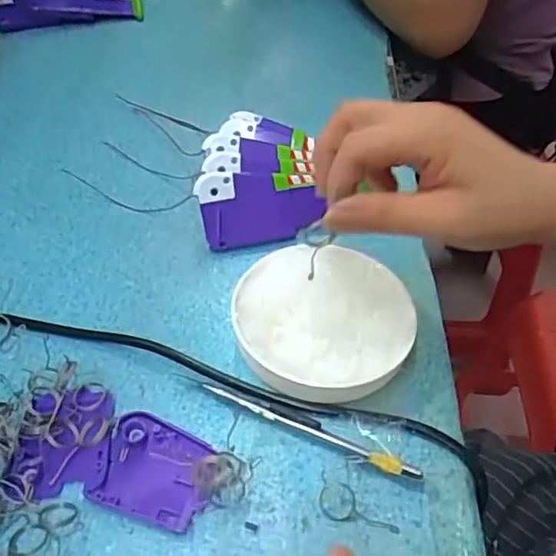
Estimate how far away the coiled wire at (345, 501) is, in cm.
29.4
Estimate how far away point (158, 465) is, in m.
0.30
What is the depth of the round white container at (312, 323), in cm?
35.5
